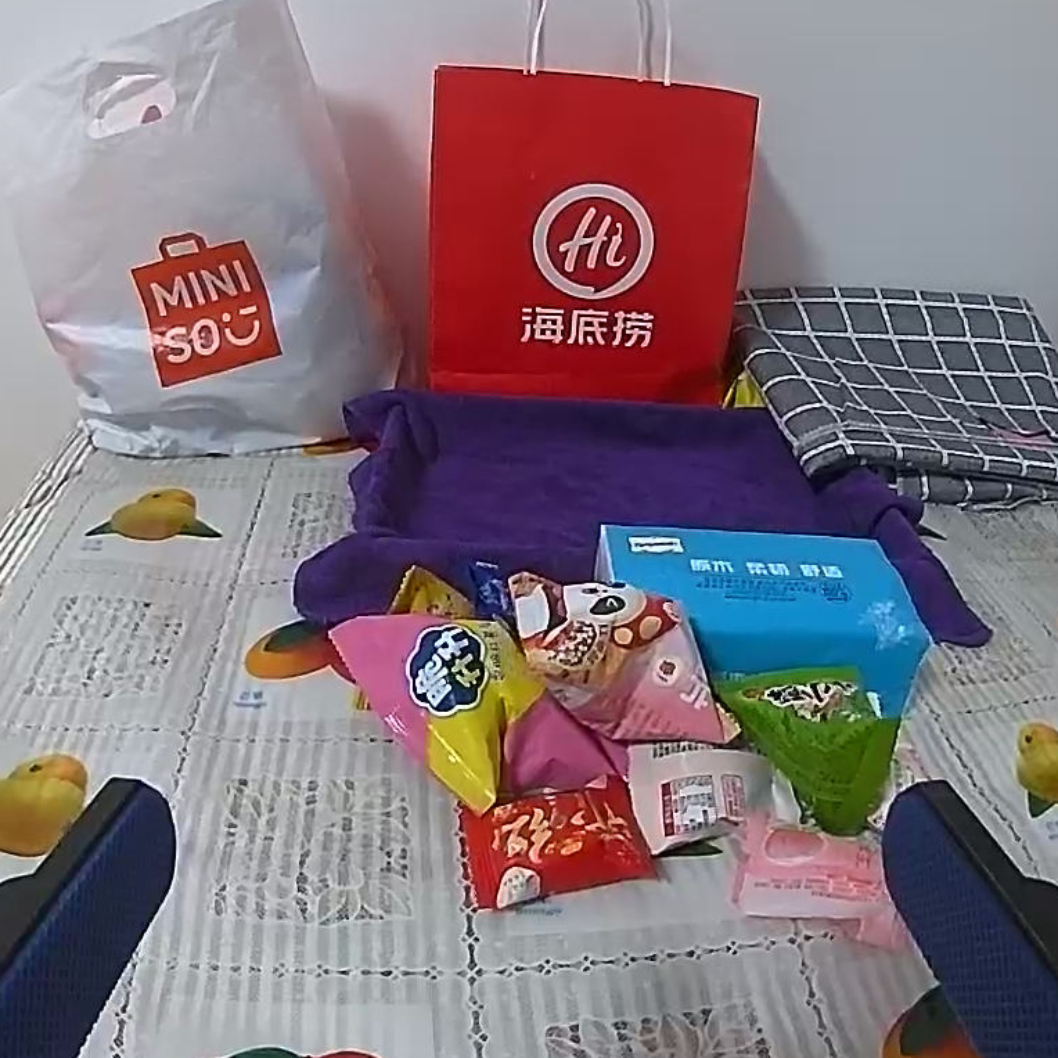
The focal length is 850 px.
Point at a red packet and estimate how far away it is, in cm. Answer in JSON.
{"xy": [533, 848], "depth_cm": 29.6}
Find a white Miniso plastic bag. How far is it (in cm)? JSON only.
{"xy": [195, 259], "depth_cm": 50.4}
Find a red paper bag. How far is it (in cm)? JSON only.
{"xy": [587, 204], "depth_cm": 54.7}
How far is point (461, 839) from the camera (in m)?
0.325
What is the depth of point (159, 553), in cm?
47.5
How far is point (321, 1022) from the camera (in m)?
0.249
